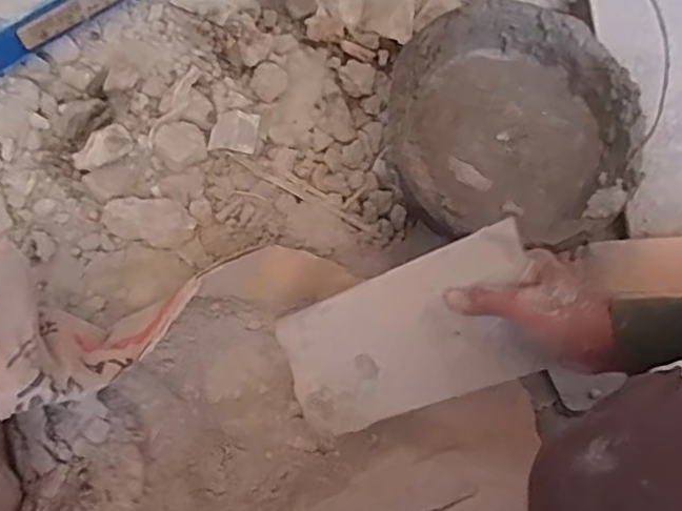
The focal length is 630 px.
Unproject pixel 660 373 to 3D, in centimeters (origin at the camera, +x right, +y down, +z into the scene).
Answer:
(17.3, 6.4, 34.6)

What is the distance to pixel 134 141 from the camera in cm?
67.7

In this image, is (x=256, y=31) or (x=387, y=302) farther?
(x=256, y=31)

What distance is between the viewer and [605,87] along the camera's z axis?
61.9 cm

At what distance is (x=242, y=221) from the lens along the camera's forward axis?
0.683m

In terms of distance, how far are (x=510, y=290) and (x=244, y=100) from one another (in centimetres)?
39.5

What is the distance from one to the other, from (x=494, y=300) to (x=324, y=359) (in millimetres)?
174

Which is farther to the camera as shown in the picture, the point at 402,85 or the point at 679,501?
the point at 402,85

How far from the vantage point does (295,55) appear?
2.391 feet

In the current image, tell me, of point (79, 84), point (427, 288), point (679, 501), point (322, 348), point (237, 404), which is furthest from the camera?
point (79, 84)

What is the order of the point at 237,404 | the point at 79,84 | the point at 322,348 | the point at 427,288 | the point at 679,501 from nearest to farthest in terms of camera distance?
the point at 679,501 → the point at 427,288 → the point at 322,348 → the point at 237,404 → the point at 79,84

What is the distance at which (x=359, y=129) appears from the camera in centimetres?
72.9

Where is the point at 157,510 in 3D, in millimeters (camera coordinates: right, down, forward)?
(-158, 219, 536)

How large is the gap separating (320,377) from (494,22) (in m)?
0.387

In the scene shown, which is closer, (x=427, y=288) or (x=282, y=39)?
(x=427, y=288)

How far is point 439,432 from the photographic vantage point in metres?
0.618

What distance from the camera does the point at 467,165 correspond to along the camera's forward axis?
2.038 feet

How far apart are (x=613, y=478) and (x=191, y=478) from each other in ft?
1.295

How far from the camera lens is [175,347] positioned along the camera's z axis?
0.594m

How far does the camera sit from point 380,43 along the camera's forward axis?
0.760 meters

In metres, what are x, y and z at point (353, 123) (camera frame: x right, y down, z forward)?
(0.014, -0.153, 0.728)

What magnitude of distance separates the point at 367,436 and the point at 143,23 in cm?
53.6

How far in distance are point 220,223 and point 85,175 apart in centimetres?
15.0
